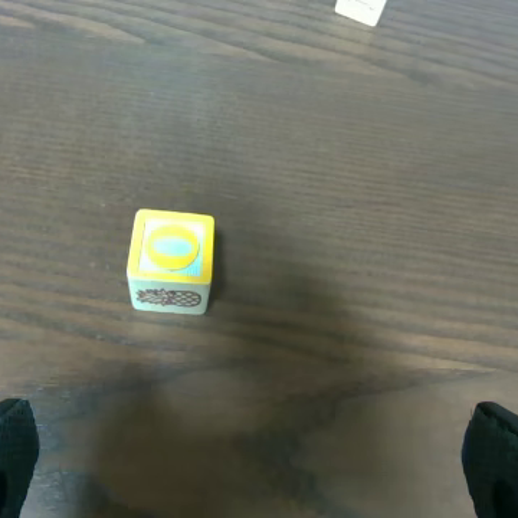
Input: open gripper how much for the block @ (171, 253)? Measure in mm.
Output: about 30 mm
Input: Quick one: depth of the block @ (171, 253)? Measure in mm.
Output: about 171 mm
